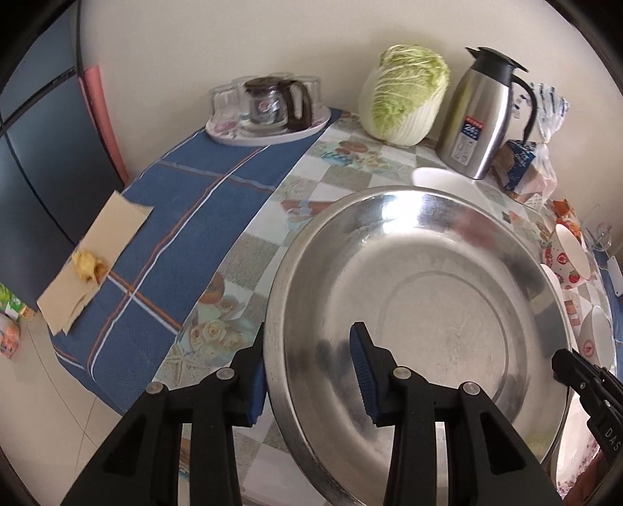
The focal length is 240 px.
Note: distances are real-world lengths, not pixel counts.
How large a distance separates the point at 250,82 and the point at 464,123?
1.284 feet

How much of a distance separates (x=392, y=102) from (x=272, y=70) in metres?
0.36

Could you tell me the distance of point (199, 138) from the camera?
0.41 metres

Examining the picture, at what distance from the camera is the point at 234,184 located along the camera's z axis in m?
0.31

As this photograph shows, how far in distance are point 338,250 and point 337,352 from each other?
0.06 metres

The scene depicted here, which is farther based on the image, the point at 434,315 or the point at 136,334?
the point at 136,334

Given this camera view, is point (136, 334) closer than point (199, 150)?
Yes

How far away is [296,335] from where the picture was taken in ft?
0.39

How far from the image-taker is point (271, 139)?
373 millimetres

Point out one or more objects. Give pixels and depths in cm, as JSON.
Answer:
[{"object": "blue cloth", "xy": [186, 218], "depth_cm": 27.8}, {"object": "large steel plate", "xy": [428, 295], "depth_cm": 15.3}]

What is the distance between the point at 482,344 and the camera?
133 millimetres

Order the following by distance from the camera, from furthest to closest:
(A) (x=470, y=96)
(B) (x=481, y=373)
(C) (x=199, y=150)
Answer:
(C) (x=199, y=150) > (A) (x=470, y=96) > (B) (x=481, y=373)

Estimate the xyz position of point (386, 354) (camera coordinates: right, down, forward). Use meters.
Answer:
(0.032, 0.036, 0.091)

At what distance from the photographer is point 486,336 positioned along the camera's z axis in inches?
5.36

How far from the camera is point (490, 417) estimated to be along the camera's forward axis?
4.8cm

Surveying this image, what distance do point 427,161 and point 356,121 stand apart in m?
0.19

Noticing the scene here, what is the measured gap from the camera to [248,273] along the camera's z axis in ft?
0.77

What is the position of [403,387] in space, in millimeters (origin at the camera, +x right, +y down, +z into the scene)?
(31, 40, 68)
